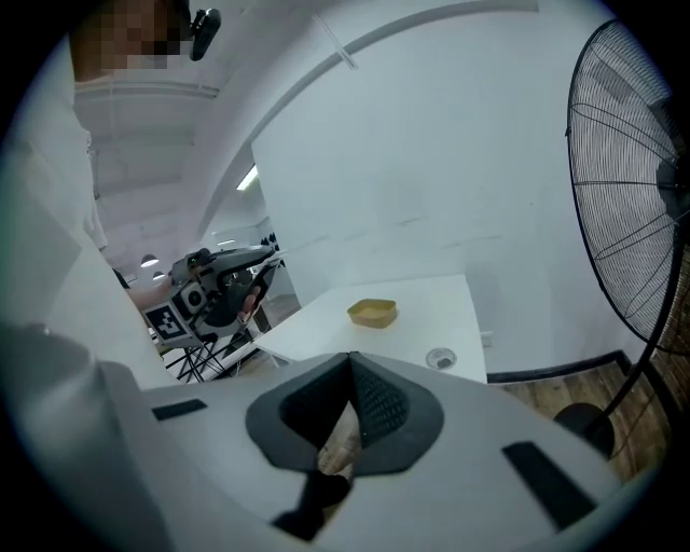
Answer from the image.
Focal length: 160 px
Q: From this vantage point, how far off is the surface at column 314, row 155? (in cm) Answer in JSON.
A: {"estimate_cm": 82.4}
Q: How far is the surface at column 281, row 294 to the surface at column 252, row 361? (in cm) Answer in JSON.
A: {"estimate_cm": 255.6}
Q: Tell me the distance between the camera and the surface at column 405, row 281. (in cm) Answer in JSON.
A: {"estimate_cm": 78.0}
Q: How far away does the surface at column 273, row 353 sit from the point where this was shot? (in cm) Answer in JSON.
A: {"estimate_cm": 52.8}
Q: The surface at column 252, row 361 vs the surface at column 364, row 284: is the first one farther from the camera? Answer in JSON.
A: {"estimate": true}
